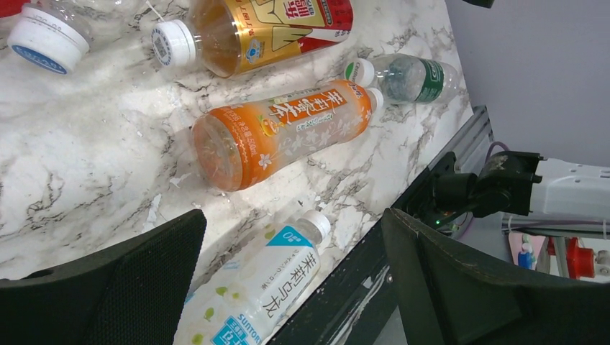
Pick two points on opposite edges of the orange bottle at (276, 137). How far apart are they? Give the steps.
Physical span ≈ 17.0 cm
Edges: (197, 156), (370, 115)
Span in pixels = √((370 − 197)² + (156 − 115)²) = 178 px
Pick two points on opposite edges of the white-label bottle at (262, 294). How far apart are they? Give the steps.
Physical span ≈ 5.8 cm
Edges: (231, 260), (282, 316)
Span in pixels = √((282 − 231)² + (316 − 260)²) = 76 px
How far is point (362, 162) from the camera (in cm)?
40.5
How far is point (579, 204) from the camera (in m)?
0.373
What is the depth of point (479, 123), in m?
0.682
